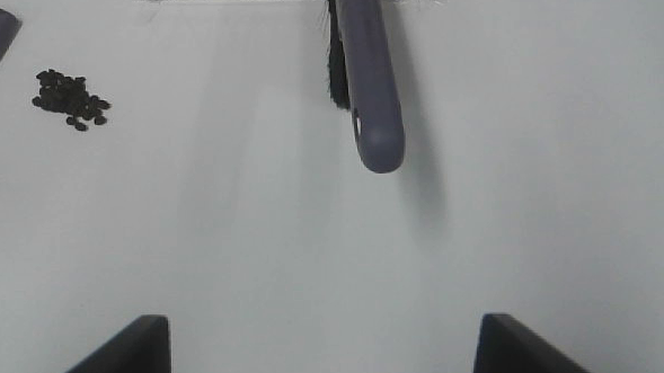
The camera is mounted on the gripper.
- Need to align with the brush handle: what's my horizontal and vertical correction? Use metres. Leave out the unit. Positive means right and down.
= [+0.028, -0.036]
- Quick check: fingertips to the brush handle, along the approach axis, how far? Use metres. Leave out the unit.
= 0.240
